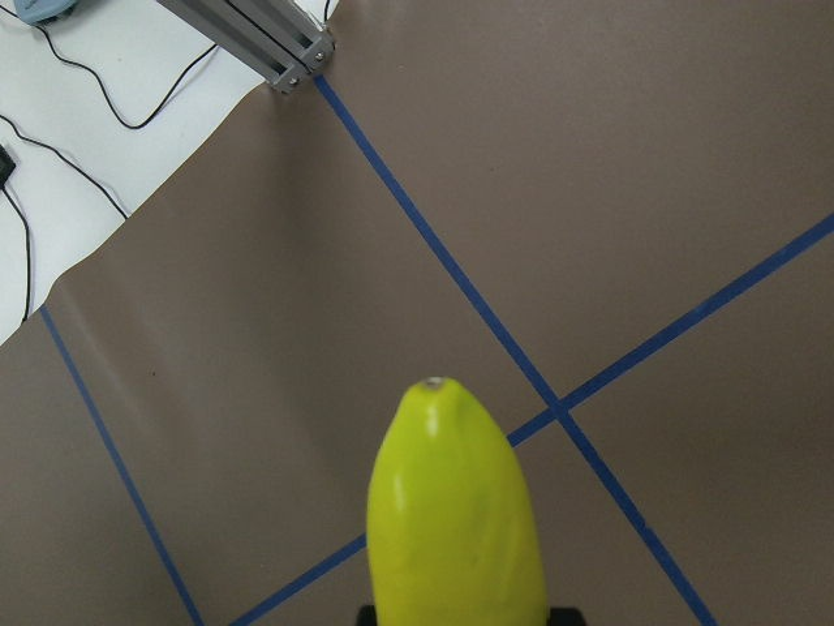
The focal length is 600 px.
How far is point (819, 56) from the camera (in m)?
0.413
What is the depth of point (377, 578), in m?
0.131
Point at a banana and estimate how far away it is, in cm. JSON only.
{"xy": [452, 541], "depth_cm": 12.4}
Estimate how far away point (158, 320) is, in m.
0.604
